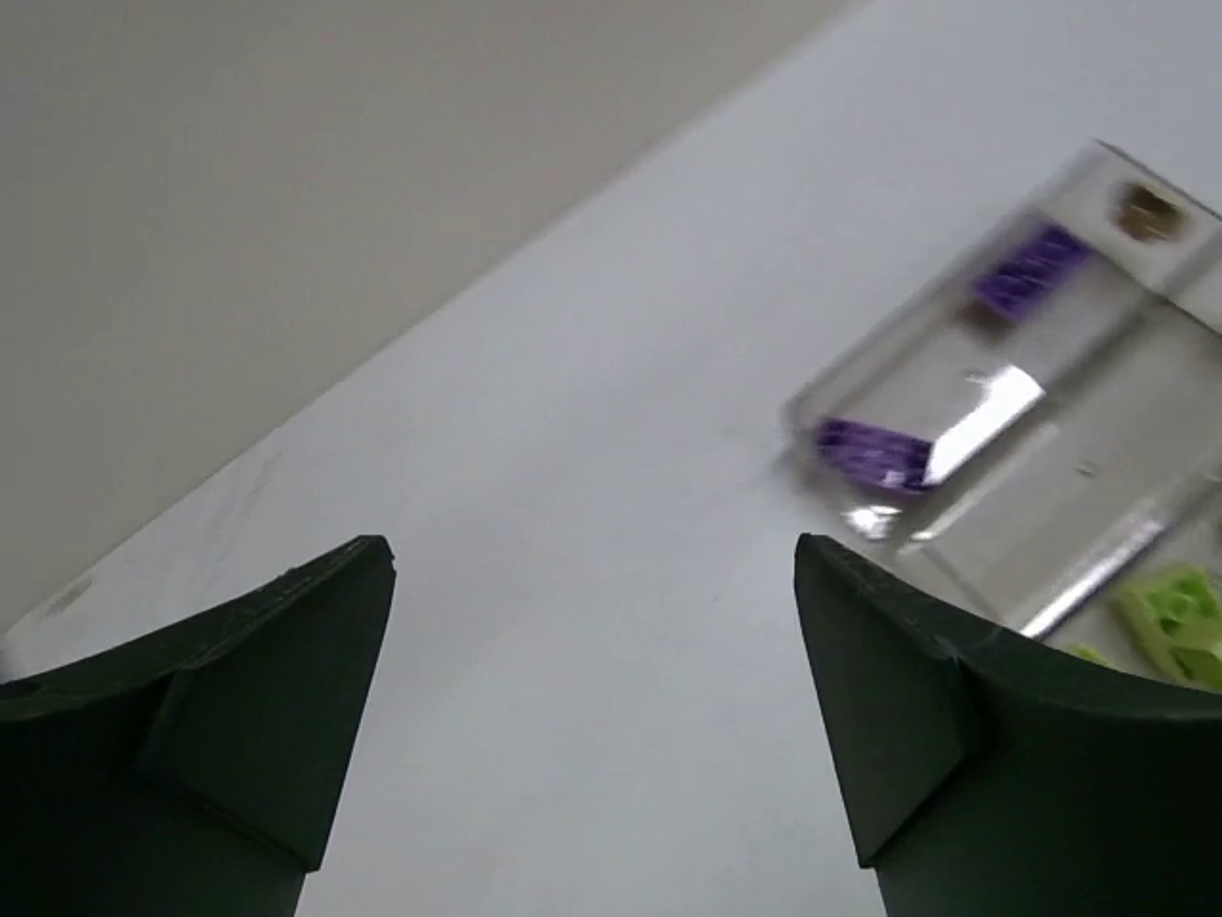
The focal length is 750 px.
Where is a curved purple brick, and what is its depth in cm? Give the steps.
Position in the image: (1051, 256)
Opposite edges: (1014, 252), (1048, 290)
Apparent size = sqrt((1048 - 1014)^2 + (290 - 252)^2) = 51 px
True size: about 3.2 cm
Distance from the camera = focal length * true size / apparent size = 750 * 3.2 / 51 = 47.1 cm
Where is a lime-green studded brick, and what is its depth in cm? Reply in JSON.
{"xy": [1173, 612], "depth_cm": 35.4}
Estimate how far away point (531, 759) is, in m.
0.414
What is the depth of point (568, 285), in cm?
51.3
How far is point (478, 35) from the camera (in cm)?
37.1
